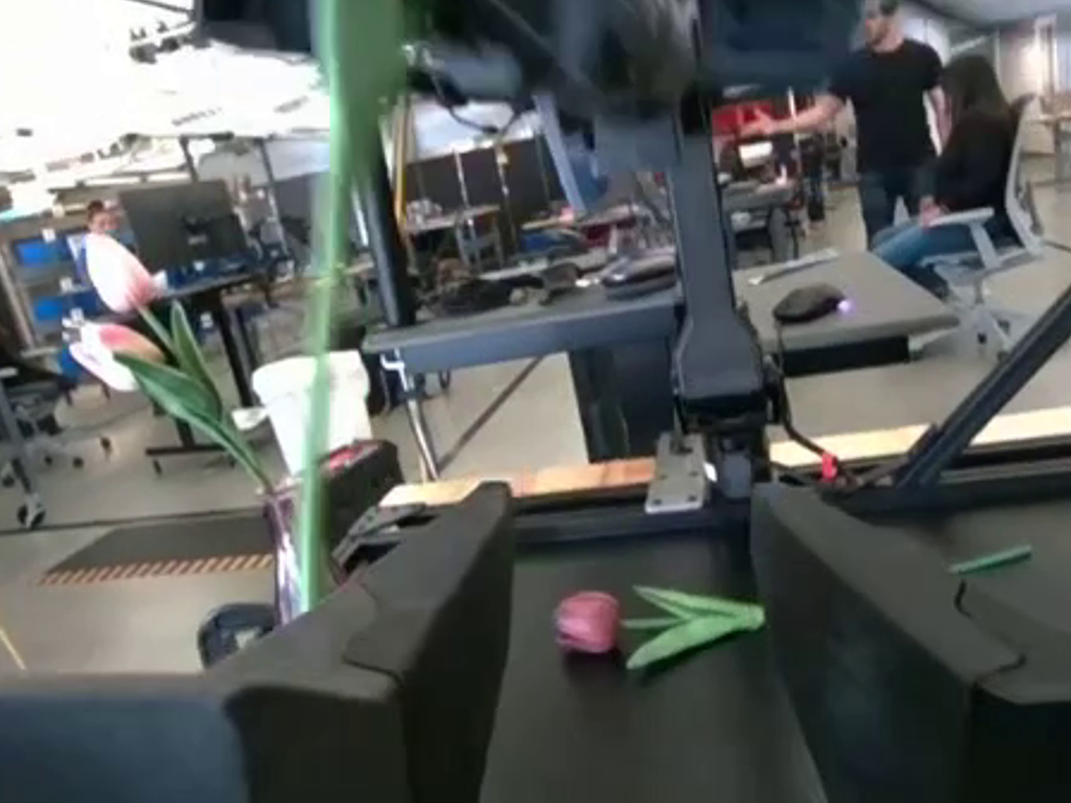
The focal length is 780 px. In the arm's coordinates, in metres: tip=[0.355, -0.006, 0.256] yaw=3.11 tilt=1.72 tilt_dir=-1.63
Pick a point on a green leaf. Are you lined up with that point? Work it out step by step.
Green leaf: at (694, 634)
Where the gripper would land, going straight down: below the picture
Error right in the picture ≈ 0.032 m
Error up in the picture ≈ 0.364 m
Picture right, in the arm's axes = (cos(yaw), sin(yaw)) = (cos(3.11), sin(3.11)) = (-1.000, 0.032)
Picture up, in the arm's axes = (-sin(yaw), cos(yaw)) = (-0.032, -1.000)
Move = error right × picture right + error up × picture up = 0.032 × (-1.000, 0.032) + 0.364 × (-0.032, -1.000) = (-0.044, -0.363) m
Goal = tip + move = (0.355, -0.006) + (-0.044, -0.363) = (0.311, -0.369) m
Length of the move = √((-0.044)² + (-0.363)²) = 0.366 m
Lined up (within 0.02 m)? 0.366 ≥ 0.02, so no
